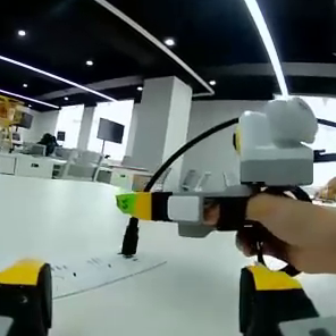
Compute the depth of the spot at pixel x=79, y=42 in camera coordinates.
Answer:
Roughly 360.4 centimetres.
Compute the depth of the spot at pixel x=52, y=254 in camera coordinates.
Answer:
Roughly 21.2 centimetres.
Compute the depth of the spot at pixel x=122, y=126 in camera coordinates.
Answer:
Roughly 426.5 centimetres.
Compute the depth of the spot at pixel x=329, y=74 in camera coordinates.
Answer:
Roughly 294.0 centimetres.
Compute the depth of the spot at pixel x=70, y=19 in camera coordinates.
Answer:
Roughly 291.1 centimetres.
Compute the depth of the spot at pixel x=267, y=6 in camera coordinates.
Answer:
Roughly 219.3 centimetres.
